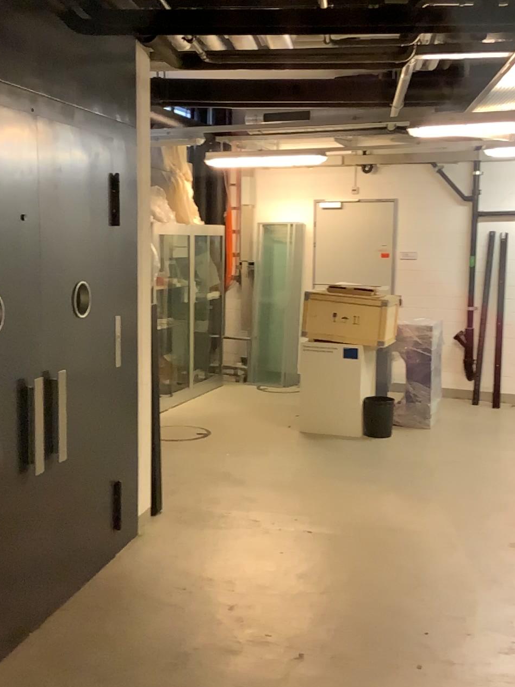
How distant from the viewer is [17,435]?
161 inches

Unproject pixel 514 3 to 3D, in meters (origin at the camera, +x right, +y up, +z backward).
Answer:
(0.66, 0.87, -2.20)

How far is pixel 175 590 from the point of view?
180 inches

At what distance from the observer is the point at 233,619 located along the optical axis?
4249 mm

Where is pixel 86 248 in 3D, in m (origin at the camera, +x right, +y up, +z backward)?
(-0.92, 0.51, -4.68)

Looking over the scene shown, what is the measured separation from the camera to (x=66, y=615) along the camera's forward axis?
14.0 ft

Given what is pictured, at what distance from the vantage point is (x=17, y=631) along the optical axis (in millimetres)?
4026

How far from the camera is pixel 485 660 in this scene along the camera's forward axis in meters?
3.89

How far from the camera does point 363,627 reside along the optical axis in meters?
4.17

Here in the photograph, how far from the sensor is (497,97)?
223cm

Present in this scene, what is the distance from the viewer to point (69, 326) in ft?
15.0
